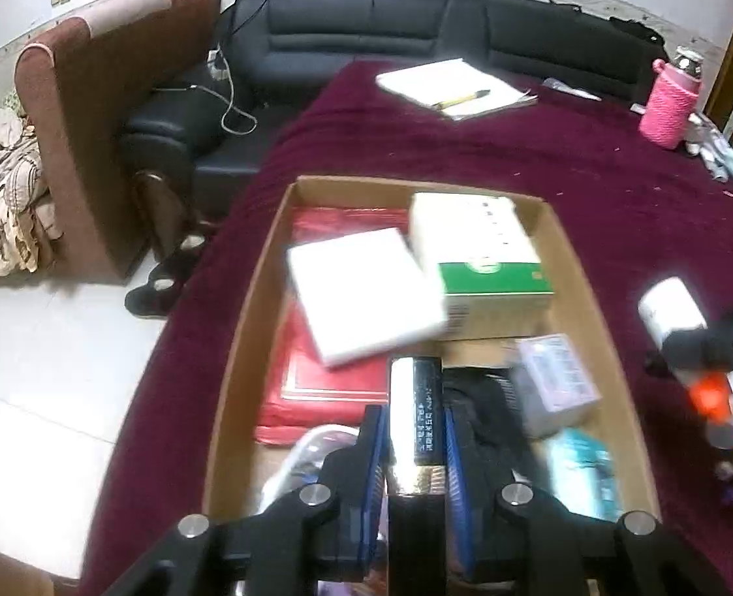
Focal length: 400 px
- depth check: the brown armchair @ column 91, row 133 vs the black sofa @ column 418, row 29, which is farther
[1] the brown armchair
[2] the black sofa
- 2
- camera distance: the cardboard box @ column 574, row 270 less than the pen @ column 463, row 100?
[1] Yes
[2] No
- 1
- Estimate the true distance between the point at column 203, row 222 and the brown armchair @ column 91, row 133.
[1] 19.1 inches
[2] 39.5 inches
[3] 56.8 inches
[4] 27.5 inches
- 1
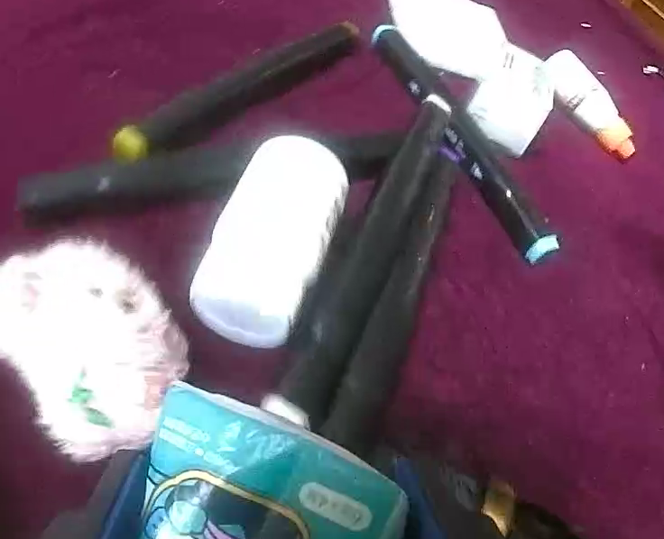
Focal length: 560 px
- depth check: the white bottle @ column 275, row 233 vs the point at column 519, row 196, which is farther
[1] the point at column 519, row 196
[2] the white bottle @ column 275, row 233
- 1
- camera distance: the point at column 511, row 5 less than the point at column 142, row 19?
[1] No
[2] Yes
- 1
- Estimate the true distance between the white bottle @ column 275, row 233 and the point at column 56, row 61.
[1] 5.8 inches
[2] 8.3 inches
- 1
